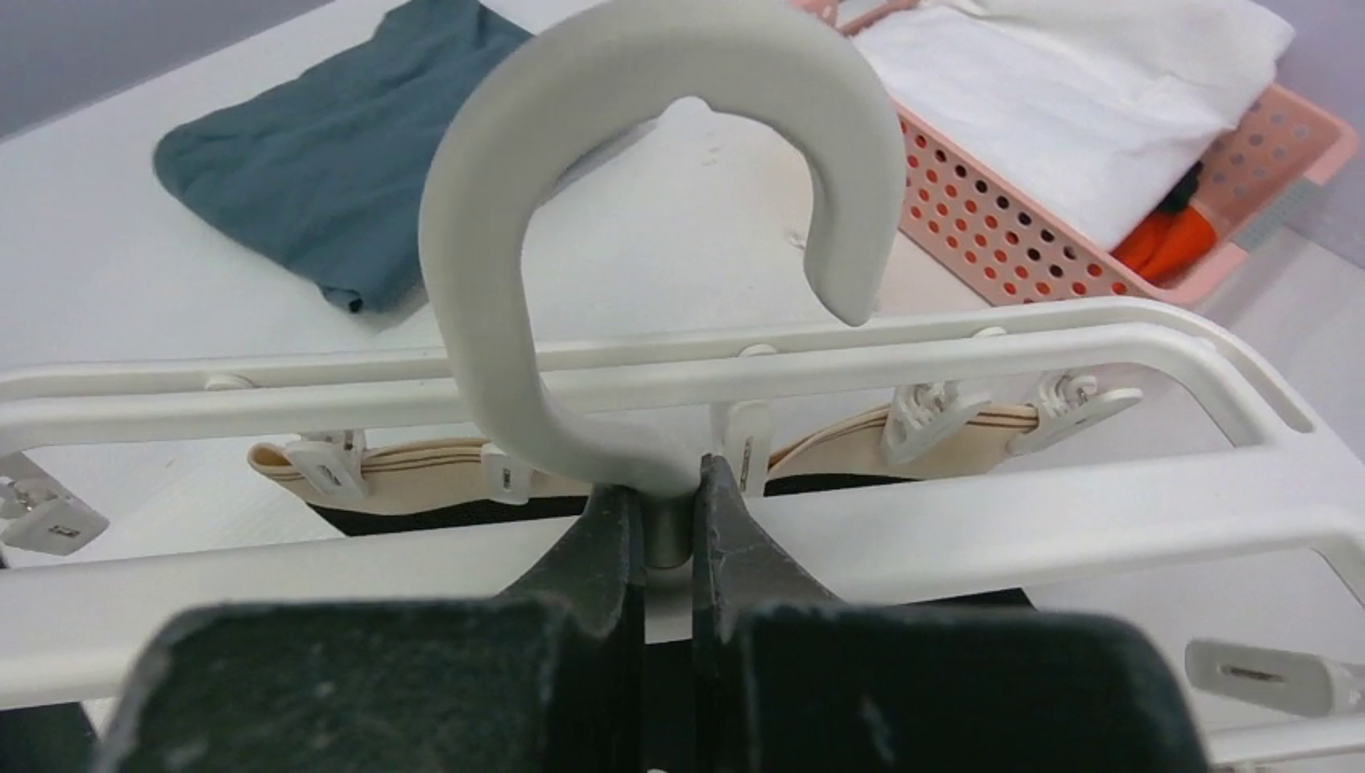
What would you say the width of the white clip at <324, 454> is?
1.7 centimeters
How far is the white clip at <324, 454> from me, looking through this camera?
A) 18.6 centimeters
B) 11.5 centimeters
A)
